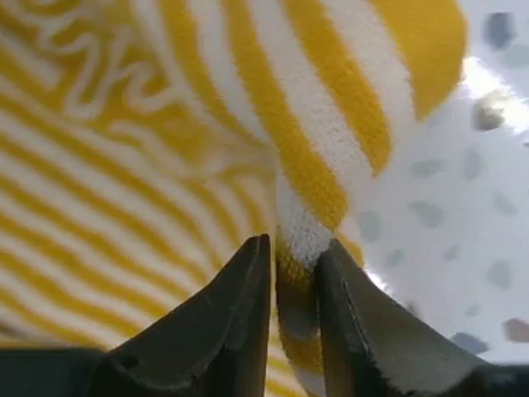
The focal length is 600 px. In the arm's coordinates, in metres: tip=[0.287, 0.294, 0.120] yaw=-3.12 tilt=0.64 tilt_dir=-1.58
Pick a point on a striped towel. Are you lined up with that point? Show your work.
Striped towel: at (297, 9)
Going straight down, the gripper lands at: (292, 251)
Gap right in the image ≈ 0.002 m
Gap up in the image ≈ 0.060 m
Image right, in the arm's axes = (cos(yaw), sin(yaw)) = (cos(-3.12), sin(-3.12)) = (-1.000, -0.022)
Image up, in the arm's axes = (-sin(yaw), cos(yaw)) = (0.022, -1.000)
Move = gap right · image right + gap up · image up = 0.002 · (-1.000, -0.022) + 0.060 · (0.022, -1.000) = (-0.001, -0.060) m
Target = tip + move = (0.287, 0.294) + (-0.001, -0.060) = (0.286, 0.234) m
Distance to move = √((-0.001)² + (-0.060)²) = 0.060 m
Lined up (within 0.02 m)? 0.060 ≥ 0.02, so no
